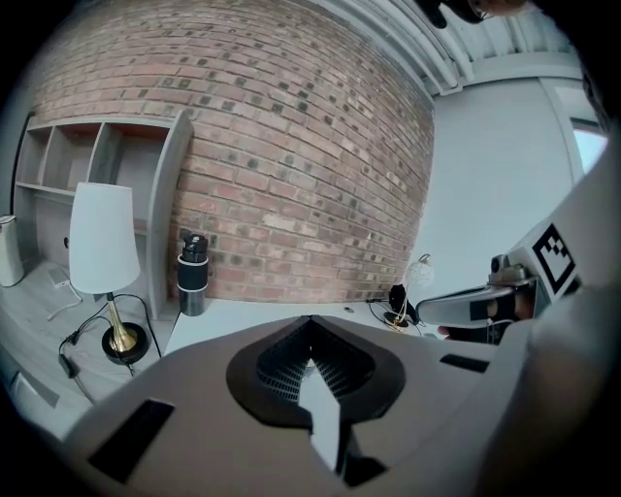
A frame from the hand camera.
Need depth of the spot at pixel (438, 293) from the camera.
approx. 80.3 centimeters

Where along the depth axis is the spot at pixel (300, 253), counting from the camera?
approx. 59.7 centimeters

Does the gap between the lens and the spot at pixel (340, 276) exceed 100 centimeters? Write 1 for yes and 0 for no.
0

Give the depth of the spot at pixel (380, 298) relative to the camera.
approx. 96.1 centimeters

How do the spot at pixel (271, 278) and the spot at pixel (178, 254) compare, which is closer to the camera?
the spot at pixel (178, 254)

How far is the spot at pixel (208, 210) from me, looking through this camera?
approx. 41.3 centimeters

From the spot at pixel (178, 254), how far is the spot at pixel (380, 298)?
approx. 115.9 centimeters

